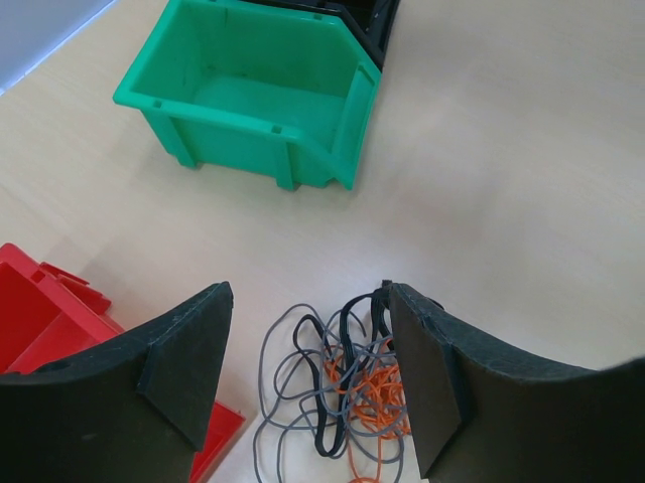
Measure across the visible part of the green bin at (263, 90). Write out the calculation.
Physical span ≈ 18.6 cm
Opposite edges: (133, 63), (369, 115)
Apparent span = √((369 - 133)² + (115 - 63)²) = 242 px
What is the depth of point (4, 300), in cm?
25.1
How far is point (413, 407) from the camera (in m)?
0.114
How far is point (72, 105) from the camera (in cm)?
37.9
